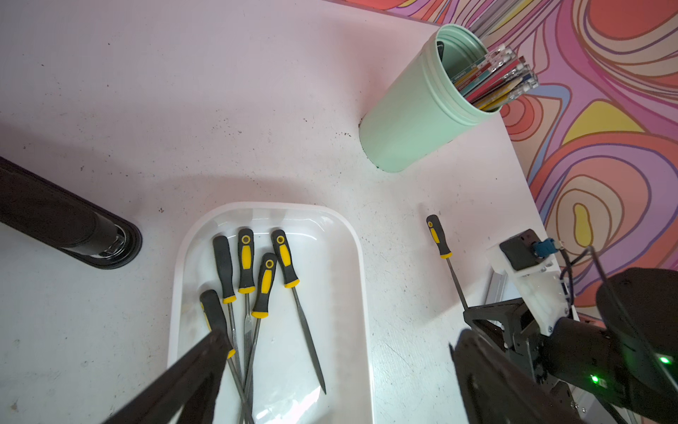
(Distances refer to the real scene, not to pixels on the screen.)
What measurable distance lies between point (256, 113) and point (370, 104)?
0.621 ft

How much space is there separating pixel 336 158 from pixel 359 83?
0.15 m

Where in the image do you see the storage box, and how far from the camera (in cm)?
[331,257], 29.2 cm

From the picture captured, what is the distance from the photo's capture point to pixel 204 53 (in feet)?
0.97

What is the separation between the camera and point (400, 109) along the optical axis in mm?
285

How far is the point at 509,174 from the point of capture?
0.53 metres

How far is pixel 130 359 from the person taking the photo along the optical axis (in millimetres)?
202

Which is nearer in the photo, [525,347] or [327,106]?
[525,347]

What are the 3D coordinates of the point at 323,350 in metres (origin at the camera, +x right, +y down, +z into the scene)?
(-0.019, 0.152, 0.271)

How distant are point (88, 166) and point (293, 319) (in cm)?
24.2

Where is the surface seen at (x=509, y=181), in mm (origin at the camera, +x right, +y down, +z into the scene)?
(374, -56, 524)

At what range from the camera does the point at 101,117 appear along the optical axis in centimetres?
23.4

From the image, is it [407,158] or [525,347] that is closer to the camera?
[525,347]

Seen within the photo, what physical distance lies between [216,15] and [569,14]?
26.86 inches

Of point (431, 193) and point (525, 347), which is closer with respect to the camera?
point (525, 347)

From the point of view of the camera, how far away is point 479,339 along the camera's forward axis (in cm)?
8.3

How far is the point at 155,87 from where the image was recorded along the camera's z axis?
26.1 cm

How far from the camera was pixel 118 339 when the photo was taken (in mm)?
202
